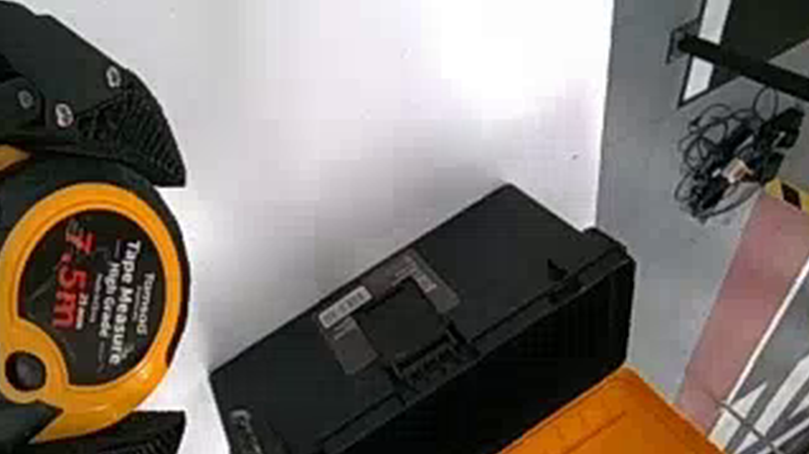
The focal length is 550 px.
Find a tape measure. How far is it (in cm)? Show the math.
Position in the image: (67, 298)
Edges: (42, 159), (66, 437)
Apparent size = sqrt((66 - 42)**2 + (437 - 159)**2) = 279 px
True size ~ 6.7 cm
Depth = focal length * true size / apparent size = 550 * 6.7 / 279 = 13.2 cm
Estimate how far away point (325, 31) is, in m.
0.353
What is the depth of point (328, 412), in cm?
43.2
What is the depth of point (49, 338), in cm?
12.7
